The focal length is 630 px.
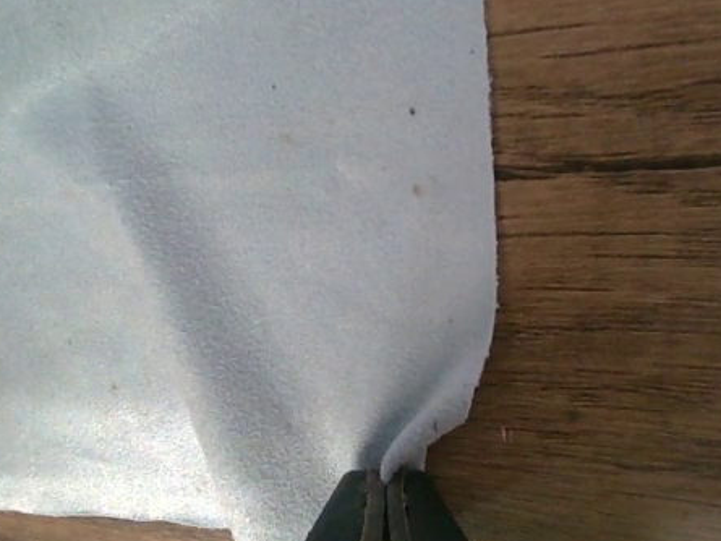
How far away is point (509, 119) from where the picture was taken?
7.3cm

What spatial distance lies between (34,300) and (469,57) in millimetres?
81

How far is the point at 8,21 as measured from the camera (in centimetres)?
9.1

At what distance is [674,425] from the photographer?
0.078 metres

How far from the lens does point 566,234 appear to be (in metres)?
0.075

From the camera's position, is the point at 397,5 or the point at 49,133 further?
the point at 49,133

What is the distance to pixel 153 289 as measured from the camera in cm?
9.7

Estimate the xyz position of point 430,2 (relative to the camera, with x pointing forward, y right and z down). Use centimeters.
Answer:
(7.2, 0.8, -3.0)

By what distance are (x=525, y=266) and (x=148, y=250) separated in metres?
0.055

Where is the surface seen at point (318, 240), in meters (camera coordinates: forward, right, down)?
(0.086, -0.006, -0.004)

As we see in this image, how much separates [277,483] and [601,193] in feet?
0.216

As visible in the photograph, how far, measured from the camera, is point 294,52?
79 mm

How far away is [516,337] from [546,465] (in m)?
0.020

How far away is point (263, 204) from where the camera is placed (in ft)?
0.286

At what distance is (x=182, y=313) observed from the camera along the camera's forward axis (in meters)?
0.096

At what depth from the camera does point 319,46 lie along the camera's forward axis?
7.8 cm

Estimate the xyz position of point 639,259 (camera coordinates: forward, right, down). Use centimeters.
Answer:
(7.3, 3.3, -0.1)

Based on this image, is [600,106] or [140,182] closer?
[600,106]
